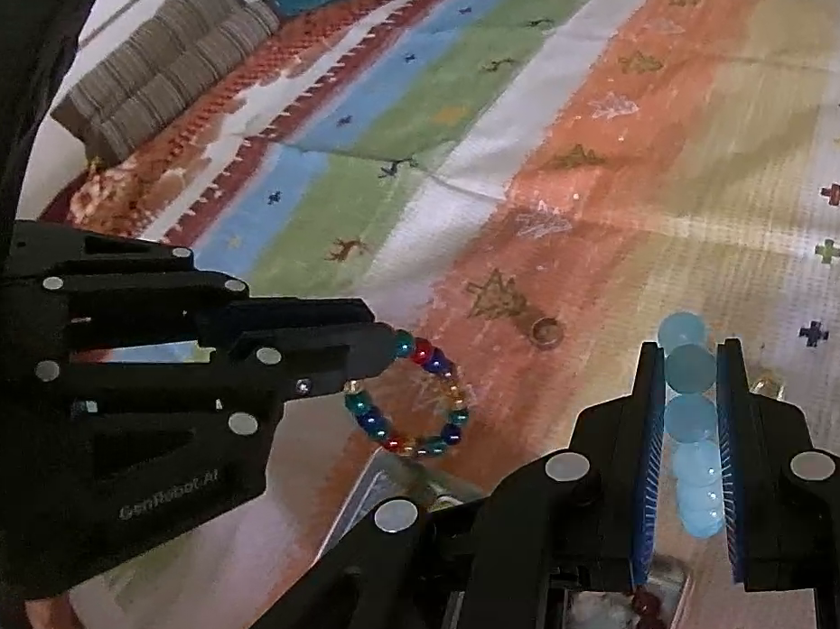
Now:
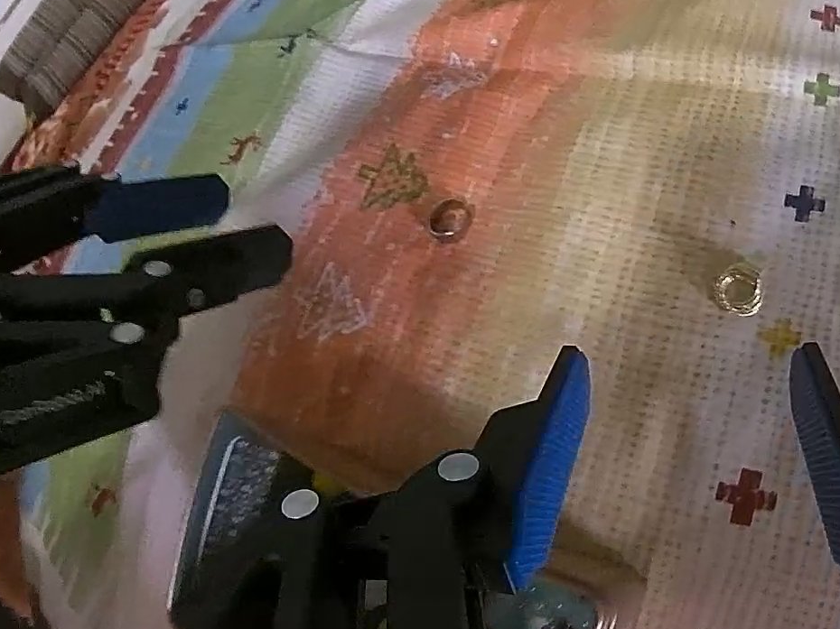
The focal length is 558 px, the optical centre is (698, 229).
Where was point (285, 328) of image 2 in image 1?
[401, 400]
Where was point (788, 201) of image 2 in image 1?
[802, 332]
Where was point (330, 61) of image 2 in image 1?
[430, 190]
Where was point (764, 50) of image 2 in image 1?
[786, 220]
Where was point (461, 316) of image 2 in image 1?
[557, 404]
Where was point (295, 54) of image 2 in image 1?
[398, 178]
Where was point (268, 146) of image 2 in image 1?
[376, 253]
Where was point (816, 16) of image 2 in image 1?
[825, 193]
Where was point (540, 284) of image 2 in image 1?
[621, 385]
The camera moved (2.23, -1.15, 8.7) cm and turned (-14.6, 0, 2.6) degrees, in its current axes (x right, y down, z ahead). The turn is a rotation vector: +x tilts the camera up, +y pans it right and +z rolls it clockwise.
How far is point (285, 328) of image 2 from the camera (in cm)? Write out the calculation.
Match in image 1: (401, 400)
Lens distortion: too large to triangulate
Depth ≈ 19.6 cm
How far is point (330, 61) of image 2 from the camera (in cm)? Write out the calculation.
Match in image 1: (430, 190)
Lens distortion: too large to triangulate
Depth ≈ 27.5 cm
